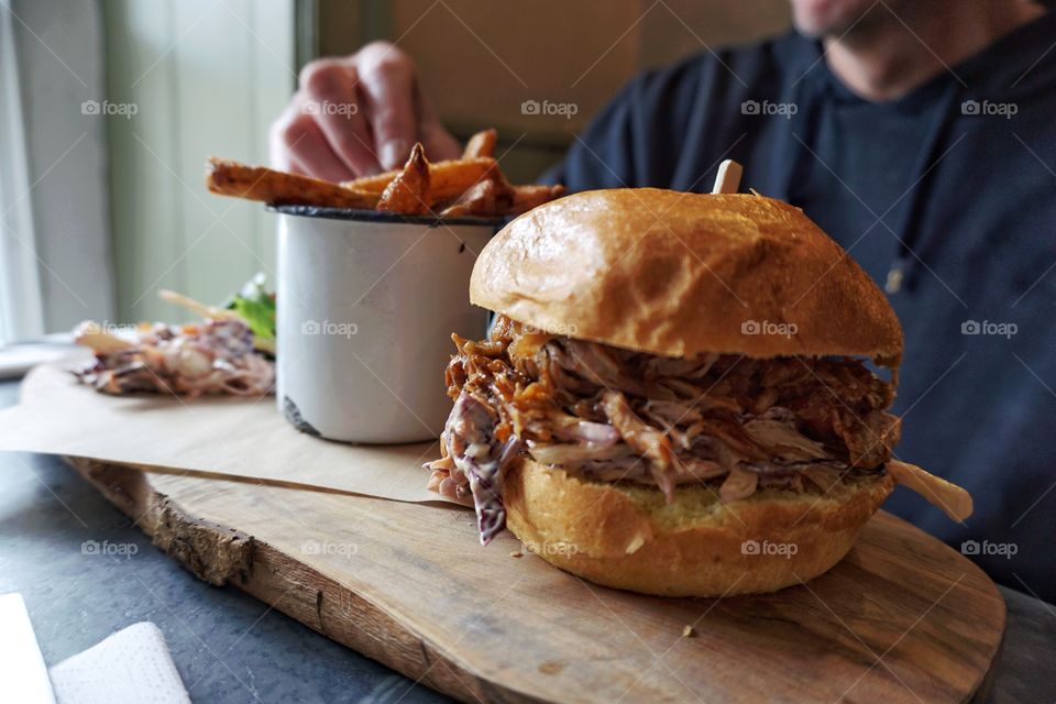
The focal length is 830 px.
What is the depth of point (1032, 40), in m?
0.326
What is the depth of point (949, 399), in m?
0.345
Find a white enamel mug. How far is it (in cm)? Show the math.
Position in the image: (372, 320)
Opposite edges: (345, 441), (394, 215)
Apparent size = √((394 − 345)² + (441 − 215)²) = 231 px
Actual size ≈ 8.1 cm
Depth = focal length × actual size ÷ apparent size = 830 × 8.1 ÷ 231 = 29.1 cm
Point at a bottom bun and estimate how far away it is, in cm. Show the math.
Position in the image: (685, 530)
Opposite edges: (507, 524), (857, 537)
Apparent size = √((857 − 507)² + (537 − 524)²) = 350 px
Actual size ≈ 8.7 cm
Depth = focal length × actual size ÷ apparent size = 830 × 8.7 ÷ 350 = 20.6 cm
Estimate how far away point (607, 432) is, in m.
0.204
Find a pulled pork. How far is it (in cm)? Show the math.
Position in the image: (653, 418)
Opposite edges: (452, 415), (898, 421)
Apparent size = √((898 − 452)² + (421 − 415)²) = 446 px
Actual size ≈ 11.5 cm
Depth = focal length × actual size ÷ apparent size = 830 × 11.5 ÷ 446 = 21.4 cm
